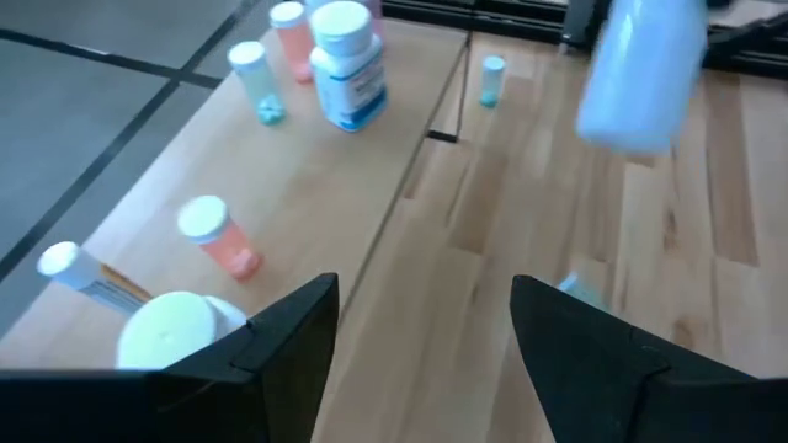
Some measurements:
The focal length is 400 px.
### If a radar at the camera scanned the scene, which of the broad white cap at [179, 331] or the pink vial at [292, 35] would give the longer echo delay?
the pink vial

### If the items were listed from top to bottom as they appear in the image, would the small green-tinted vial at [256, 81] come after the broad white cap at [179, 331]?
no

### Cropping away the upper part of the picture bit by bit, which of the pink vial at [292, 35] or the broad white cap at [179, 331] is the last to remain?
the broad white cap

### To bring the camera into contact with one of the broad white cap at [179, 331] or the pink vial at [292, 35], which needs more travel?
the pink vial

